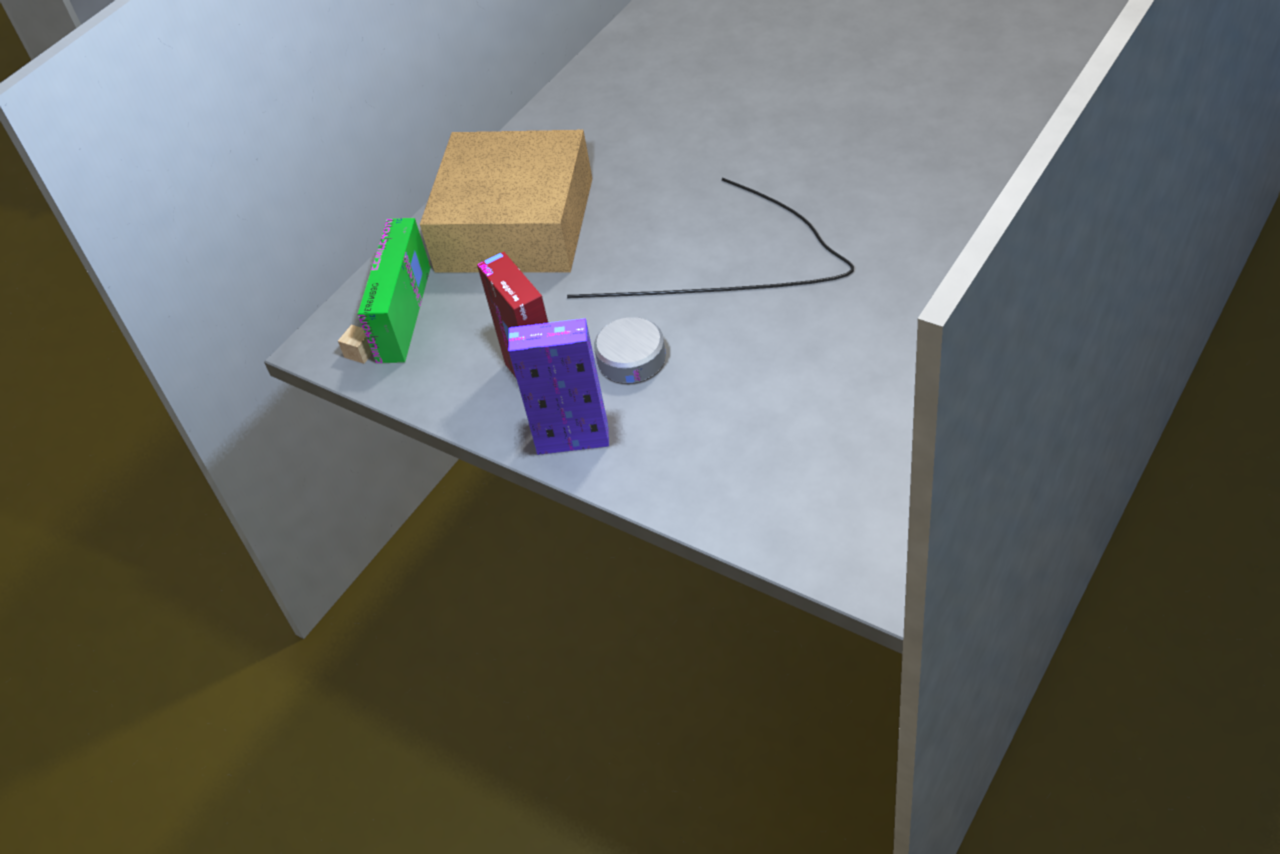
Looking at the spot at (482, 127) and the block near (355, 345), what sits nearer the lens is the block near (355, 345).
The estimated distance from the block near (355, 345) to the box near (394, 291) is 0.09m.
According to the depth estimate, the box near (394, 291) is 1.68m from the camera.
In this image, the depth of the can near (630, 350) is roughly 1.64m.
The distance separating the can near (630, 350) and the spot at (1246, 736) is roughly 1.25m.
